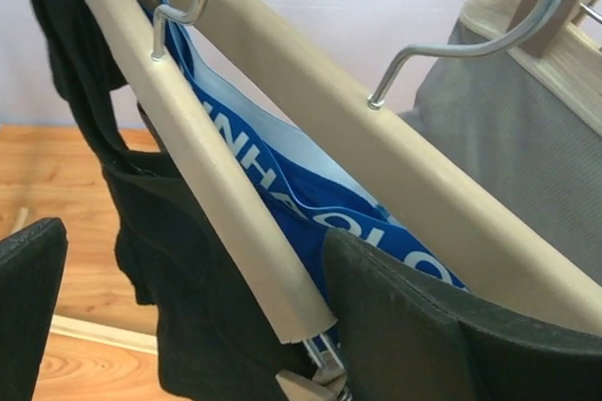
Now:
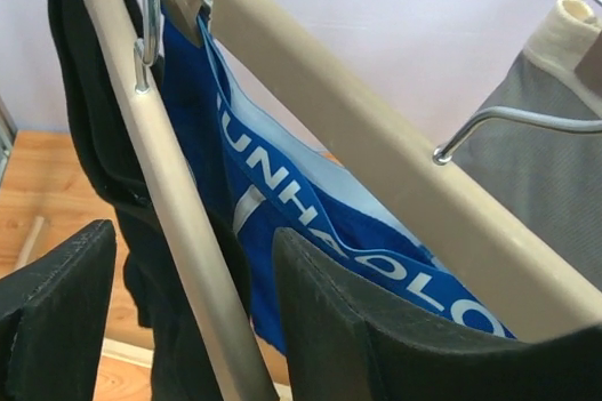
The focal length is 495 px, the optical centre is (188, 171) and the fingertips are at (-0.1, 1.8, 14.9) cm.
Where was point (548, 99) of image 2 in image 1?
[489, 64]
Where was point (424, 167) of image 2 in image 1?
[358, 109]
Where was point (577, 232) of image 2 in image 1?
[523, 188]
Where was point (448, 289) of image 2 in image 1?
[401, 242]
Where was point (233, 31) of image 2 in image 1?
out of view
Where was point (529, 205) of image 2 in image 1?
[479, 165]
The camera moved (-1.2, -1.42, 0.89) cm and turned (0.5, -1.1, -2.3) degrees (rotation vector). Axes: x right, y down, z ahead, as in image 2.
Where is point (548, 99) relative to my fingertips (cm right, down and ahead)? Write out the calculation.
Match in image 1: (489, 64)
Lens distortion: small
Without the rotation = (489, 64) rotated by (-0.5, 1.1, 2.3) degrees = (506, 80)
Shift in x = 506 − 548 = -42 px
Pixels from centre = 506 − 188 = 318 px
Depth = (focal length × move right − pixels from centre × move ahead) ÷ shift = (495 × (-1.2) − 318 × 0.89) ÷ (-42) = (-594 − 283.02) ÷ (-42) = -877.02 ÷ (-42) = 20.9 cm
Right of the camera ≈ 15.5 cm
Down from the camera ≈ -3.1 cm
Offset = (right, down, depth) − fingertips = (15.5, -3.1, 20.9) − (-0.1, 1.8, 14.9) = (15.6, -4.9, 6.0) cm
Between the fingers? no
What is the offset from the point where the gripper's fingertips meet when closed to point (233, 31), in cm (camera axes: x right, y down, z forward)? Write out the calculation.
Match in image 1: out of view, so can't triangulate
Depth by eye ≈ 16.5 cm
Right of the camera = (x − centre x) × depth ÷ focal length = (233 − 188) × 16.5 ÷ 495 = 1.5 cm
Down from the camera = (y − centre y) × depth ÷ focal length = (31 − 171) × 16.5 ÷ 495 = -4.7 cm
Offset = (right, down, depth) − fingertips = (1.5, -4.7, 16.5) − (-0.1, 1.8, 14.9) = (1.6, -6.5, 1.6) cm
Between the fingers? no
